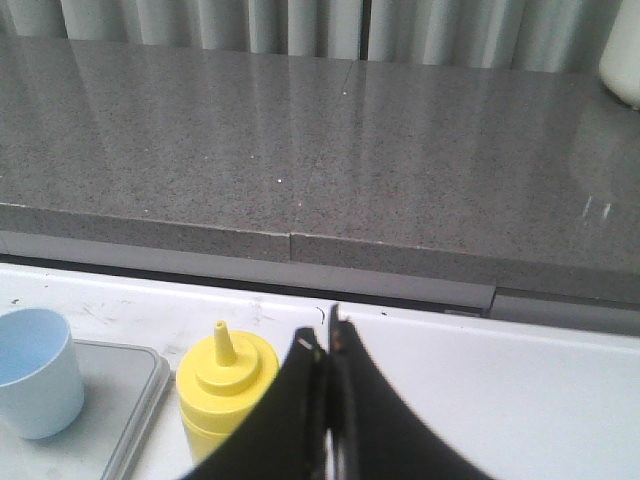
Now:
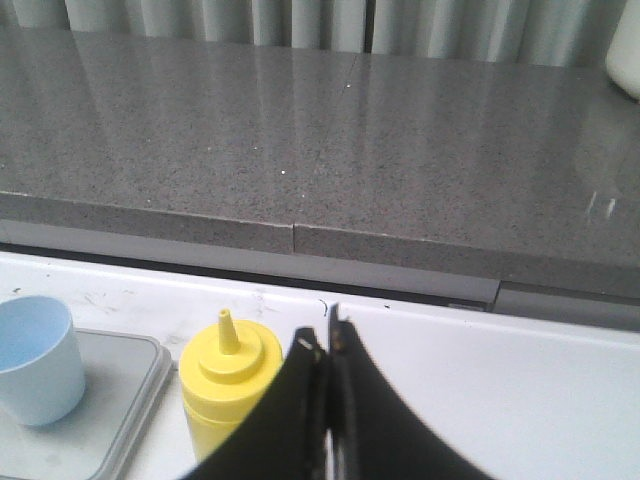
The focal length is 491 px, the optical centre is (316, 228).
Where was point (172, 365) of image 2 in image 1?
[170, 375]
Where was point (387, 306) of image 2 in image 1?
[384, 313]
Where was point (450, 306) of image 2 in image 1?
[446, 312]
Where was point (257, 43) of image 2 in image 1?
[254, 51]
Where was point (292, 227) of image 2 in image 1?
[289, 236]
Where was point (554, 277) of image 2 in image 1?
[549, 283]
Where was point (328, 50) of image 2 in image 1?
[324, 57]
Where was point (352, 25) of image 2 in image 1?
[347, 32]
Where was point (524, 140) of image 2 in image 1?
[518, 146]
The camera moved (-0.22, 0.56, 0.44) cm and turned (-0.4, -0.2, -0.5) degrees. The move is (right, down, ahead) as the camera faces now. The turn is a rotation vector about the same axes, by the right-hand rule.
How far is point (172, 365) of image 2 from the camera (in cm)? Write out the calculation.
Match in image 1: (170, 375)
Lens distortion: small
Corrected for the turn = (170, 375) rotated by (0.4, 0.2, 0.5) degrees = (171, 370)
Disparity in y = 370 - 365 = 5 px, too small to triangulate
Estimated depth: about 48.5 cm
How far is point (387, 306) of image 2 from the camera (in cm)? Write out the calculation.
Match in image 1: (384, 313)
Lens distortion: small
Corrected for the turn = (384, 313) rotated by (0.4, 0.2, 0.5) degrees = (385, 310)
Disparity in y = 310 - 306 = 4 px, too small to triangulate
Estimated depth: about 56.2 cm
